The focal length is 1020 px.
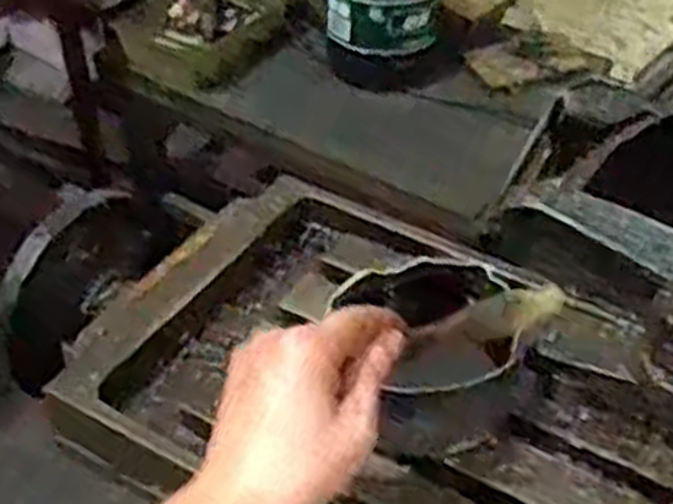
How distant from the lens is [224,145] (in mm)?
1736

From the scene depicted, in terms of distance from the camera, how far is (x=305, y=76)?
1.646 metres

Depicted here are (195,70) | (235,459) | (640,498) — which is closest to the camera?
(235,459)

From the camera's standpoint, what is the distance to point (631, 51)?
70.42 inches

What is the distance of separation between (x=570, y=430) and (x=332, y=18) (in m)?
1.096

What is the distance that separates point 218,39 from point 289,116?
0.168 metres

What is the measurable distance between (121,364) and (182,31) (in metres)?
1.128

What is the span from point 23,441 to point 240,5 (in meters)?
0.806

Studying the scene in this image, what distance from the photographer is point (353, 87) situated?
1.616 meters

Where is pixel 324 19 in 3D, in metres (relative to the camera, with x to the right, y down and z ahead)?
(-0.020, -0.376, 1.638)

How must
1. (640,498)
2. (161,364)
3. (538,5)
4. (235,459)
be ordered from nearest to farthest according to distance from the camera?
(235,459) → (640,498) → (161,364) → (538,5)

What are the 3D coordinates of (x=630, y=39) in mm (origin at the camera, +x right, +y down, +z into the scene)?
(526, -380, 1779)

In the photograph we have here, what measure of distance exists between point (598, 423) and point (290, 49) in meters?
1.169

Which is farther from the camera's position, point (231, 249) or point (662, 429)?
point (231, 249)

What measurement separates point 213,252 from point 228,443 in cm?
28.2

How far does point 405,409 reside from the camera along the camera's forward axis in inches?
22.18

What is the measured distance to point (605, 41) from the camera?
5.983 ft

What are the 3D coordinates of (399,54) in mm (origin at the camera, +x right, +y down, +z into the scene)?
(97, -305, 1556)

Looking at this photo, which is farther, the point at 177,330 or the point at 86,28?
the point at 86,28

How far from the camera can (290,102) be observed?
5.465ft

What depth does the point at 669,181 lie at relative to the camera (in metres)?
0.894

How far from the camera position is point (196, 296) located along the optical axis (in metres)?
0.670
